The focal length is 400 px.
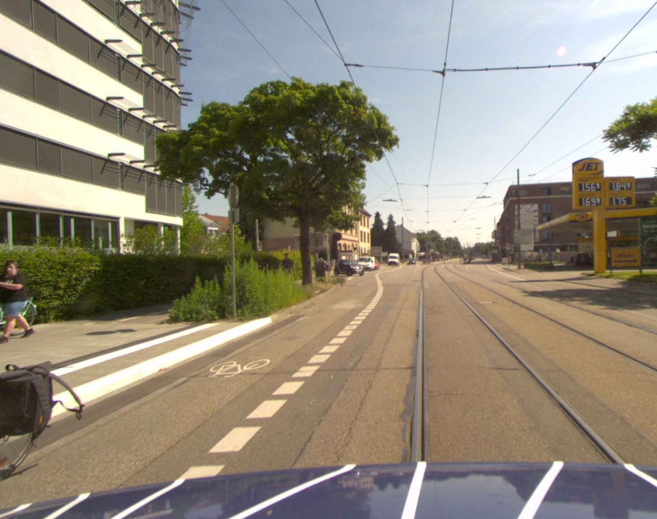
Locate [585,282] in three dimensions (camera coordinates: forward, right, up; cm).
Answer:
(1951, 1410, -131)

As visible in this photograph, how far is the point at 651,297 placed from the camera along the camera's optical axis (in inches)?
492

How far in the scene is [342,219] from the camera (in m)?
22.9

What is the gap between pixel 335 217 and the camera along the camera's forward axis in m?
24.5

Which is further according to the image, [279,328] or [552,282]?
[552,282]

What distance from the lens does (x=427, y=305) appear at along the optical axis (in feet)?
42.2

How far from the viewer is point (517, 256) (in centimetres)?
6817

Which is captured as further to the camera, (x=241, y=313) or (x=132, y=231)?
(x=132, y=231)

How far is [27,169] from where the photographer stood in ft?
68.9

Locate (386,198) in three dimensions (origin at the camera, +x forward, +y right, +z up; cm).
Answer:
(4541, 700, 692)

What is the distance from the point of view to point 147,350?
8.29 metres

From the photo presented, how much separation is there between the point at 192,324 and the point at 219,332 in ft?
4.10

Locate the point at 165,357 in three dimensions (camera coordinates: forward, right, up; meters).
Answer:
(7.68, -2.60, -1.65)

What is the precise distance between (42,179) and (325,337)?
1843cm

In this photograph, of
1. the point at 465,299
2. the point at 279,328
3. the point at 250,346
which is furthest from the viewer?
the point at 465,299

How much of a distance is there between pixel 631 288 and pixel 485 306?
901 centimetres

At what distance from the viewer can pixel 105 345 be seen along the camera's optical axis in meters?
9.10

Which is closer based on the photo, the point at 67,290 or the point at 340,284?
the point at 67,290

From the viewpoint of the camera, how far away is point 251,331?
10.3 meters

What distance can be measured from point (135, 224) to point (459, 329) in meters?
24.6

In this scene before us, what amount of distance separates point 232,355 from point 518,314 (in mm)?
7110

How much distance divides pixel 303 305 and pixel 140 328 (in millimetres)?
5308

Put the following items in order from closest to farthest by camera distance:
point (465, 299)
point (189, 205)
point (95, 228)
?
point (465, 299), point (95, 228), point (189, 205)
